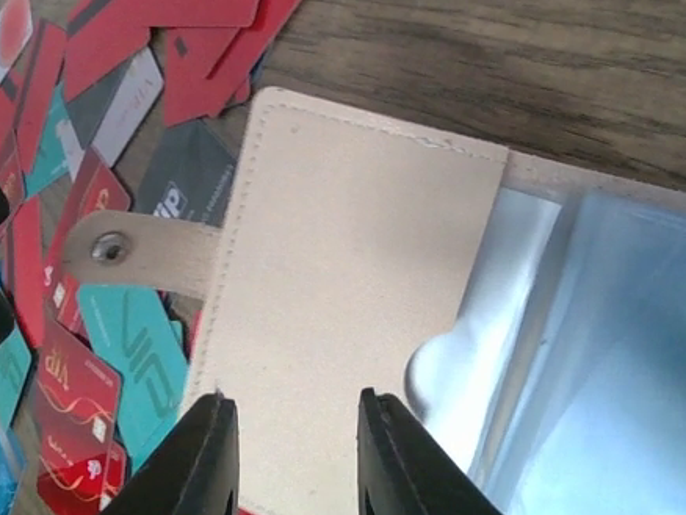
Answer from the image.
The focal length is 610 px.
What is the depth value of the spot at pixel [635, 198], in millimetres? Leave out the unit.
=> 129
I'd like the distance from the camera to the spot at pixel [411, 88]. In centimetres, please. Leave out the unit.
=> 16.7
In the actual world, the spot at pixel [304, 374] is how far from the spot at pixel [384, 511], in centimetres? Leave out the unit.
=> 6.7
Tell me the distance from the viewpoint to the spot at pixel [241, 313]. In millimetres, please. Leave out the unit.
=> 148
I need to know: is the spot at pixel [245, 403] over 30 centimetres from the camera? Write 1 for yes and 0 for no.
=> 0
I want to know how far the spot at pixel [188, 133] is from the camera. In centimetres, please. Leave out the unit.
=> 23.5
